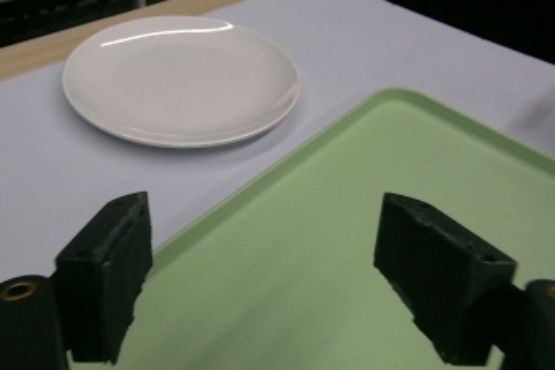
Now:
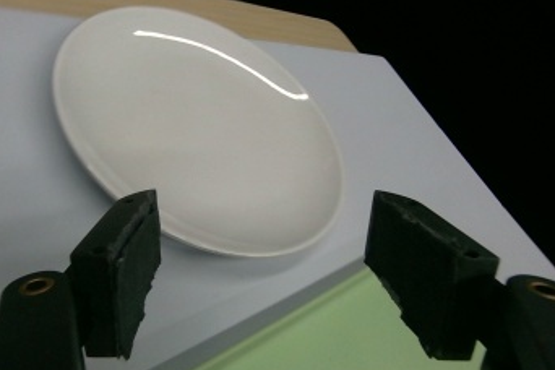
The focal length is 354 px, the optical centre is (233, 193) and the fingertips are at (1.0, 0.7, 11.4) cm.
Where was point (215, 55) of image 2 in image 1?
[165, 35]
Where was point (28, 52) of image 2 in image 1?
[44, 90]
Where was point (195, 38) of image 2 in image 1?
[148, 31]
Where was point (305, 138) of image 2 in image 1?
[260, 59]
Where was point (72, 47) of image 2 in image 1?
[69, 74]
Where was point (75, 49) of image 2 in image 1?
[71, 75]
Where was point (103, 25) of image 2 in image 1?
[81, 51]
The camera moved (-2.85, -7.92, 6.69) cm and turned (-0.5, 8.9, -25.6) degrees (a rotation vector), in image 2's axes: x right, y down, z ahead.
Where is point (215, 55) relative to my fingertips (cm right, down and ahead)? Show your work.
Same point in image 1: (165, 35)
Lens distortion: small
Without the rotation = (165, 35) rotated by (0.5, -8.9, 25.6) degrees = (187, 1)
Parallax in y = 1 - 55 = -54 px
Pixels from centre = 1 - 193 = -192 px
Depth = (focal length * move down - pixels from centre * move ahead) / parallax = (354 * (-7.92) - (-192) * 6.69) / (-54) = (-2803.68 - (-1284.48)) / (-54) = -1519.2 / (-54) = 28.1 cm
Right of the camera = (x - centre x) * depth / focal length = (215 - 233) * 28.1 / 354 = -1.4 cm
Down from the camera = (y - centre y) * depth / focal length = (55 - 193) * 28.1 / 354 = -11.0 cm
Offset = (right, down, depth) - fingertips = (-1.4, -11.0, 28.1) - (1.0, 0.7, 11.4) = (-2.4, -11.7, 16.7) cm
Between the fingers? no
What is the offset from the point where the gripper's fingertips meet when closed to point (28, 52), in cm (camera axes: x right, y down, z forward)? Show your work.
Same point in image 1: (44, 90)
Lens distortion: small
Without the rotation = (44, 90) rotated by (0.5, -8.9, 25.6) degrees = (40, -14)
Parallax in y = -14 - 52 = -66 px
Pixels from centre = -14 - 193 = -207 px
Depth = (focal length * move down - pixels from centre * move ahead) / parallax = (354 * (-7.92) - (-207) * 6.69) / (-66) = (-2803.68 - (-1384.83)) / (-66) = -1418.85 / (-66) = 21.5 cm
Right of the camera: about -12.6 cm
Down from the camera: about -8.7 cm
Offset = (right, down, depth) - fingertips = (-12.6, -8.7, 21.5) - (1.0, 0.7, 11.4) = (-13.6, -9.4, 10.1) cm
Between the fingers? no
